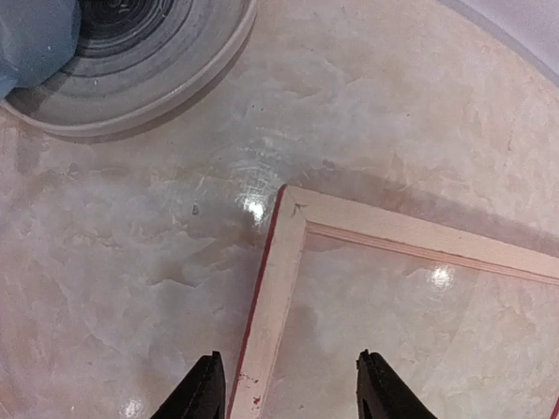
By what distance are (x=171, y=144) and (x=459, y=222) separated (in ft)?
0.60

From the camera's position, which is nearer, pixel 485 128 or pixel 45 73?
pixel 45 73

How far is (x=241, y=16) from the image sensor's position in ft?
0.55

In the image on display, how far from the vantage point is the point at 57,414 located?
157 millimetres

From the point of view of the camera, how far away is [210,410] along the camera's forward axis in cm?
7.9

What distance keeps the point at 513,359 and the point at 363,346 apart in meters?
0.14

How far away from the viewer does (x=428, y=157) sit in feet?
0.64

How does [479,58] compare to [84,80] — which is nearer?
[84,80]

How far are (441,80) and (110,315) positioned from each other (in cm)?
26.0

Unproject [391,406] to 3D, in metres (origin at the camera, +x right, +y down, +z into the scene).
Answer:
(0.025, 0.044, 0.062)

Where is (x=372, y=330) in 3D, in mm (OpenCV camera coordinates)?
(56, 73, 185)

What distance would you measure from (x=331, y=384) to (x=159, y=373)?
0.336 ft

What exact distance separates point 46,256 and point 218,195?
0.11m

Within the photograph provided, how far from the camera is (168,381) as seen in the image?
0.17 metres

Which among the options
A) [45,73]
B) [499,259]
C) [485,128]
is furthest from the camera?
[485,128]

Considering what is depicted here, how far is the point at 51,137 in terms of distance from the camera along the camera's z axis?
0.17m

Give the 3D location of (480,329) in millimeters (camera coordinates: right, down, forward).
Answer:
(142, 86, 195)

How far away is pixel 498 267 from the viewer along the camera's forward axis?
0.19m

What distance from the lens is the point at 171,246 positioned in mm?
174

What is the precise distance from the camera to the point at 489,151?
0.20 m

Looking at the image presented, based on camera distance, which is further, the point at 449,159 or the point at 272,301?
the point at 449,159

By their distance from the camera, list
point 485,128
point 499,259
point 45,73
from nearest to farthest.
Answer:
point 45,73
point 499,259
point 485,128

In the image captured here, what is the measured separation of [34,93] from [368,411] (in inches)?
9.07
